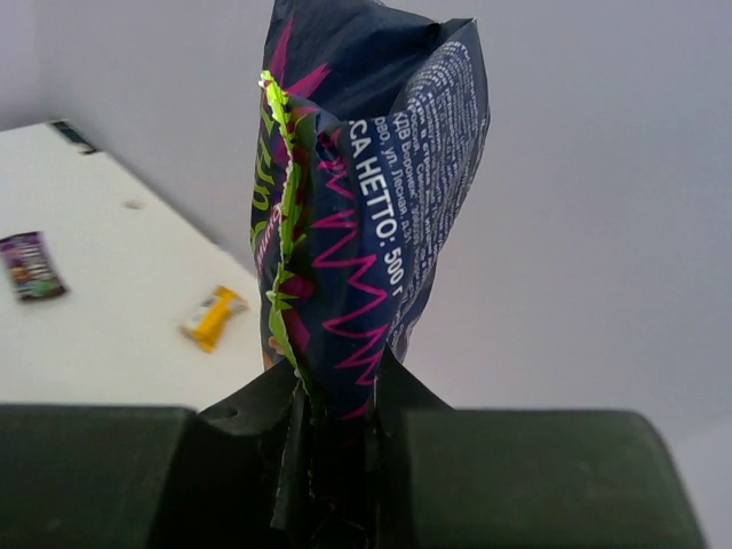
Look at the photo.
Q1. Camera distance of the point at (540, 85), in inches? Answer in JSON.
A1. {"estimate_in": 18}

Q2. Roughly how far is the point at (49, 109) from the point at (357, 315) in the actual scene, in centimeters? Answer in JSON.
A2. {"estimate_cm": 112}

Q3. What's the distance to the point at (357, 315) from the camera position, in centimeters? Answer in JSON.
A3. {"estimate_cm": 8}

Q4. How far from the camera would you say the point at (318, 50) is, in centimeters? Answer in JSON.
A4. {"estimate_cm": 11}

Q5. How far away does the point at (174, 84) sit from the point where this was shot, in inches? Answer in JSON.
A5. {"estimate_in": 28}

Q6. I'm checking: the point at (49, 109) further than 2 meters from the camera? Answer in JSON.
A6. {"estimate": false}

